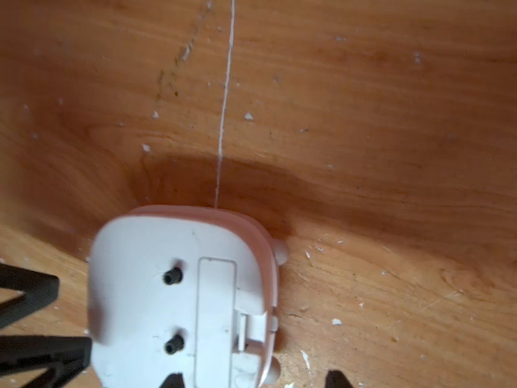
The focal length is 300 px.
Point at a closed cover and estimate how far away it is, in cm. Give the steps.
Location: (215, 323)
Endpoints: (196, 326), (233, 327)
Size in pixels = sqrt((233 - 196)**2 + (327 - 326)**2) = 37 px
Actual size ~ 1.8 cm
Distance from the camera = focal length * actual size / size in pixels = 300 * 1.8 / 37 = 14.6 cm
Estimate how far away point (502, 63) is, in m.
0.135
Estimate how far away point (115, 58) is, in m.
0.178
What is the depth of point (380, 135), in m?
0.150
